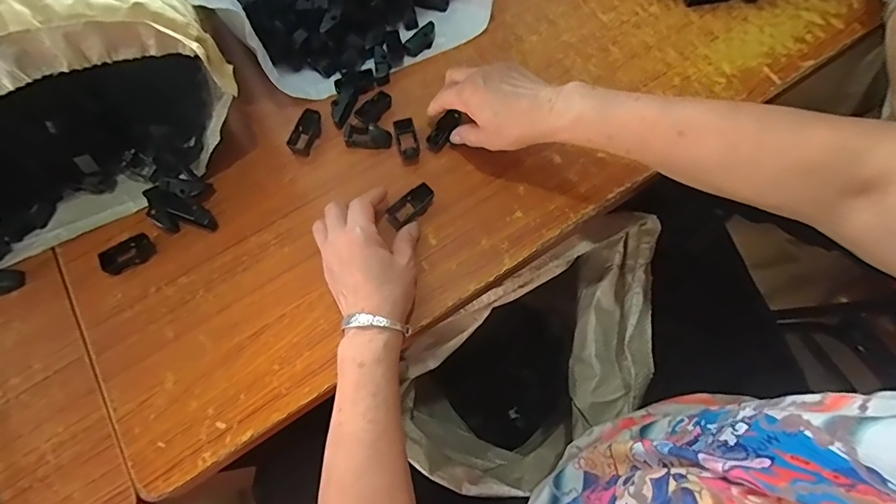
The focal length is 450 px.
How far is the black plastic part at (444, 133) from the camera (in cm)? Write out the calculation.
Edge pixels: (457, 110), (432, 151)
Real size ~ 5.2 cm
Size in the image = sqrt((457 - 432)**2 + (151 - 110)**2) = 48 px
Depth = focal length * real size / size in the image = 450 * 5.2 / 48 = 48.8 cm
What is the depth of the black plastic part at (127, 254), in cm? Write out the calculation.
Edge pixels: (100, 268), (152, 242)
Real size ~ 6.0 cm
Size in the image = sqrt((152 - 100)**2 + (268 - 242)**2) = 58 px
Depth = focal length * real size / size in the image = 450 * 6.0 / 58 = 46.6 cm
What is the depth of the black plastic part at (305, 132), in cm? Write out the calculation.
Edge pixels: (318, 111), (295, 154)
Real size ~ 5.5 cm
Size in the image = sqrt((318 - 295)**2 + (154 - 111)**2) = 49 px
Depth = focal length * real size / size in the image = 450 * 5.5 / 49 = 50.5 cm
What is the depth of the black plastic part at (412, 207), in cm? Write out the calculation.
Edge pixels: (388, 223), (432, 190)
Real size ~ 5.7 cm
Size in the image = sqrt((432 - 388)**2 + (223 - 190)**2) = 55 px
Depth = focal length * real size / size in the image = 450 * 5.7 / 55 = 46.6 cm
